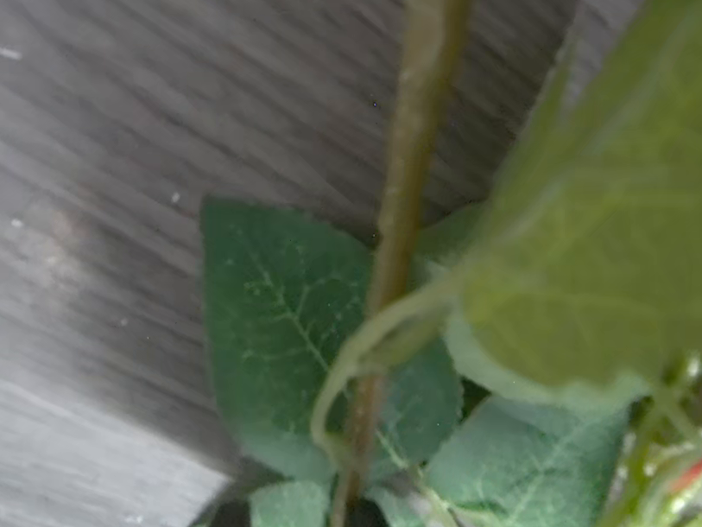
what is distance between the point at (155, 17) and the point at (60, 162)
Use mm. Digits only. 23
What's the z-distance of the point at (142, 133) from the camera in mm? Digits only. 74
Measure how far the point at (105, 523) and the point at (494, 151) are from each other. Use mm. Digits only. 92
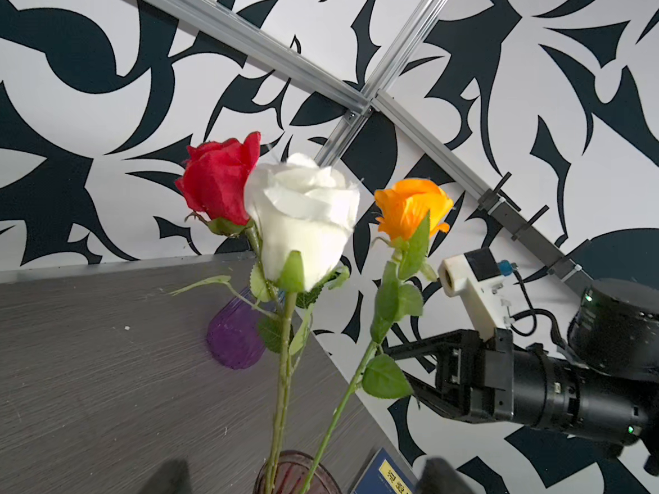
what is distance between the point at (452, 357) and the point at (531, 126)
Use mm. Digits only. 522
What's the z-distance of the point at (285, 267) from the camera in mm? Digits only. 219
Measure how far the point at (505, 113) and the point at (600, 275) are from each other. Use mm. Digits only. 303
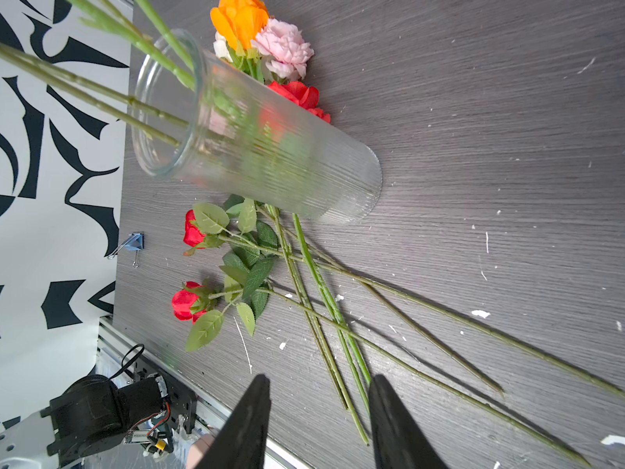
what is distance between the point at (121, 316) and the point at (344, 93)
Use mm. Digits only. 643
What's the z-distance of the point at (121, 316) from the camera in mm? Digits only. 605
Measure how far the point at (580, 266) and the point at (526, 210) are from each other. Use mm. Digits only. 51
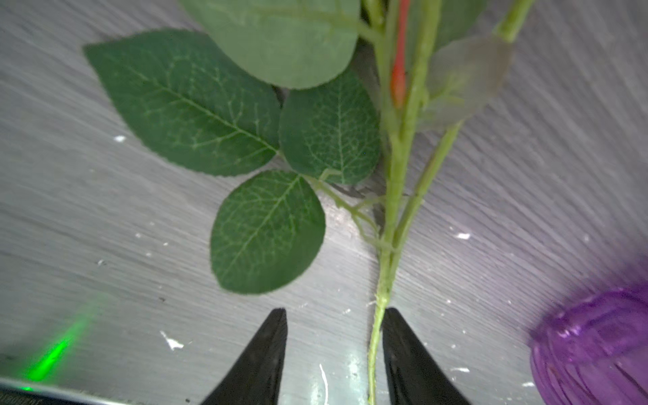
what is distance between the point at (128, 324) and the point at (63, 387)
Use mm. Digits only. 107
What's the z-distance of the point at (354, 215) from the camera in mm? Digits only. 97
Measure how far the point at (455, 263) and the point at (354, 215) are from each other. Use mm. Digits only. 61
